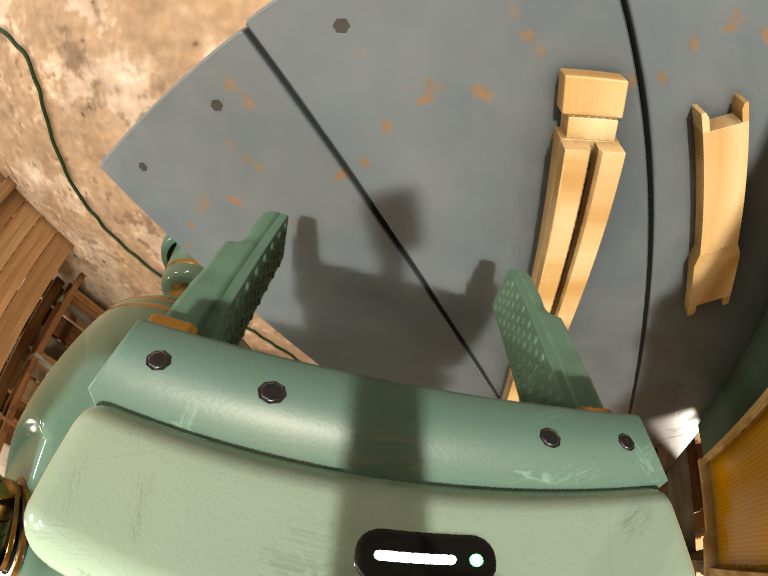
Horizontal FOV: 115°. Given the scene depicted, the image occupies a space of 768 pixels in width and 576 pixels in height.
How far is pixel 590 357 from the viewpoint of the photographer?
28.1cm

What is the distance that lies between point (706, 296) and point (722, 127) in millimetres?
130

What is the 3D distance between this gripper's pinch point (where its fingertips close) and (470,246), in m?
0.069

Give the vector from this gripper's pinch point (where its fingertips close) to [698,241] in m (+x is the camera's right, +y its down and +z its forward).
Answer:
(0.174, -0.016, 0.013)

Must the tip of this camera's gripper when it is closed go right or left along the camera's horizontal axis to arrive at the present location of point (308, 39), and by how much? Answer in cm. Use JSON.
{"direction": "left", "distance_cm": 3.5}

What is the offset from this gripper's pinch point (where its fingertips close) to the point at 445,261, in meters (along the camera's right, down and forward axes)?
(0.030, -0.005, 0.065)

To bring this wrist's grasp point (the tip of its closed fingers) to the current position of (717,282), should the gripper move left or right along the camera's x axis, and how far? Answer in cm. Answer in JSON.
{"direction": "right", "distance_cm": 21.0}

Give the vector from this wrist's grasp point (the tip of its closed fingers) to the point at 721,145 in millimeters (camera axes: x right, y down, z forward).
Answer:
(147, -54, -36)

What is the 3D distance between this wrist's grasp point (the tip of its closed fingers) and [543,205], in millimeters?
83

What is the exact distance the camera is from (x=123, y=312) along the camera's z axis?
1.397 feet

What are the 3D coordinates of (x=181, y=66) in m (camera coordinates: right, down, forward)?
(-0.613, -0.671, 0.913)

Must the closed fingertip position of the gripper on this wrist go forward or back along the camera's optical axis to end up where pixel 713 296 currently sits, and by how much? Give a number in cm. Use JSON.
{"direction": "forward", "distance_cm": 3.9}

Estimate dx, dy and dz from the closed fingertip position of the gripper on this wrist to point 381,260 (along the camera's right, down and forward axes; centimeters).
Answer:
(-0.6, -0.6, 7.1)

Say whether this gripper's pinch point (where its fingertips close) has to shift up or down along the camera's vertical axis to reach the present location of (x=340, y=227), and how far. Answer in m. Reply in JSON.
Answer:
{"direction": "up", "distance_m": 0.023}

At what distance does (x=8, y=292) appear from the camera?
1.277m

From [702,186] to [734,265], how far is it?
7.8 centimetres

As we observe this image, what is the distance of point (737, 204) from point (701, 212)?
23 mm

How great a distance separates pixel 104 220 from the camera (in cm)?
149.2

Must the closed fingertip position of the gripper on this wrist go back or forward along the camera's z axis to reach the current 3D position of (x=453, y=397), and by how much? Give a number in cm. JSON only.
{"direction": "back", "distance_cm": 8.5}

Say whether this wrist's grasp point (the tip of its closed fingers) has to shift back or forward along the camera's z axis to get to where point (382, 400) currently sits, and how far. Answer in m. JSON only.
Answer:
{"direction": "back", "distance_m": 0.089}
